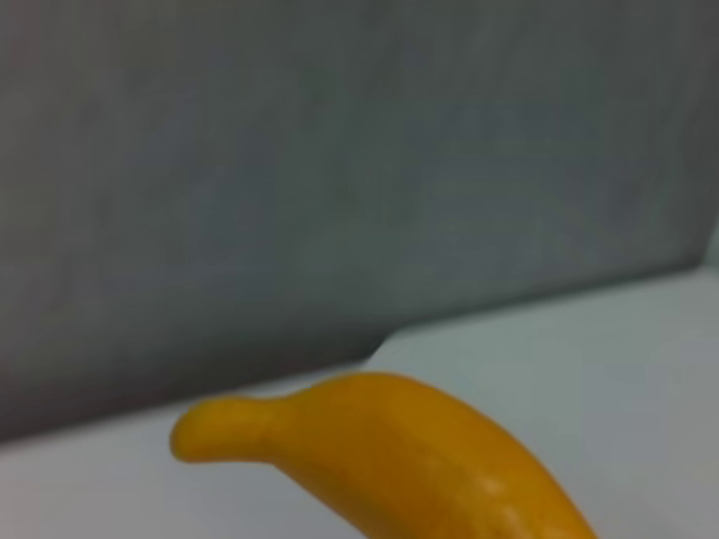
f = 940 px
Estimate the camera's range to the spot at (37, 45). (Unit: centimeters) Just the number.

44.3

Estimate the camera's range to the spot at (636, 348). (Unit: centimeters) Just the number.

72.5

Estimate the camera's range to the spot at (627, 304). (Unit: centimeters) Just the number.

79.3

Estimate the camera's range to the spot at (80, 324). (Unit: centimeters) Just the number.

53.6

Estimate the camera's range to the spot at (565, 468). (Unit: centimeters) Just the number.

57.2

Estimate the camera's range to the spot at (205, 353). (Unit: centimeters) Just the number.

59.9

